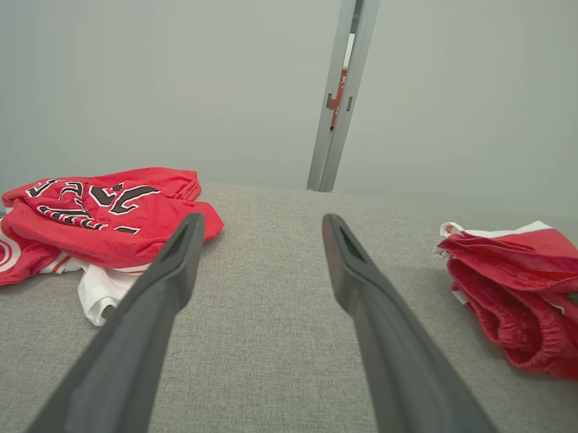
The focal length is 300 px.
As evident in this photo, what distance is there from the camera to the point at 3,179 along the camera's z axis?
28.52 inches

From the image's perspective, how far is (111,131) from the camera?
2.305ft

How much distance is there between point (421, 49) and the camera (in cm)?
70.0

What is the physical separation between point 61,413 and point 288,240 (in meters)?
0.318

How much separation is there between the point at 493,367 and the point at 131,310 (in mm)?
301

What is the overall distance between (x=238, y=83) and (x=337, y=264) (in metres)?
0.698

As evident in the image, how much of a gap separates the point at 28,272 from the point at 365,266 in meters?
0.301

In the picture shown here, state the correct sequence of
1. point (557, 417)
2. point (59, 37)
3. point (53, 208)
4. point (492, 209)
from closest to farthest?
point (557, 417) → point (53, 208) → point (59, 37) → point (492, 209)

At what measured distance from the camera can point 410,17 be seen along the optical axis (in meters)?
0.666

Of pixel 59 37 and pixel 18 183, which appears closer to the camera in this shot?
pixel 59 37

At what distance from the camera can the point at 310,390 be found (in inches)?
8.54

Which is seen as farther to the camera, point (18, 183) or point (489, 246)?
point (18, 183)

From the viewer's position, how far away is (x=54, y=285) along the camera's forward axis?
24.7 centimetres

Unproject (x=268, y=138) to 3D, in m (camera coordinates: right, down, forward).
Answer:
(-0.055, -0.204, 0.761)

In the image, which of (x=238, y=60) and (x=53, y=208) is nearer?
(x=53, y=208)

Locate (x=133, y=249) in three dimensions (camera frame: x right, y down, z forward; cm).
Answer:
(-13.6, 2.9, 24.5)

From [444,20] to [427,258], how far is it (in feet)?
1.991

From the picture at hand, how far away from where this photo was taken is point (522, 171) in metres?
0.880

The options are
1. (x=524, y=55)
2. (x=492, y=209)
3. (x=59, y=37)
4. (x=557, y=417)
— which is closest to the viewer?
(x=557, y=417)

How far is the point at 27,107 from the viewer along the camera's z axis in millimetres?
645

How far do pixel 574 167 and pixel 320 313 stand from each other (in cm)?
102.0

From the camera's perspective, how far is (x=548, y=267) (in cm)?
23.6

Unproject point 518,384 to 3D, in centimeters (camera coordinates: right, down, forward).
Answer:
(18.2, 13.4, 25.0)
